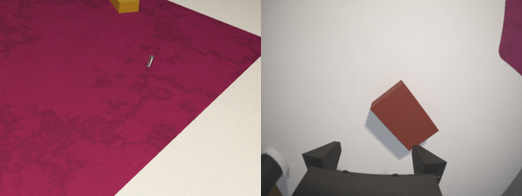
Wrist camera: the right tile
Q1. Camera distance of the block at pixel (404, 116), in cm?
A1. Depth: 17.6 centimetres.

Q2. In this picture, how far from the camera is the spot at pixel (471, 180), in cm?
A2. I'd estimate 27.4 centimetres.

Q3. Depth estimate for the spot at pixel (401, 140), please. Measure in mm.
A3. 187 millimetres or so.

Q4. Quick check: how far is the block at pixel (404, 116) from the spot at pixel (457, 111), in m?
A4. My estimate is 0.102 metres.

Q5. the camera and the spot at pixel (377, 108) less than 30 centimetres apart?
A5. yes

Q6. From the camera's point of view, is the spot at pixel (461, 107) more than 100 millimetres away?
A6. yes

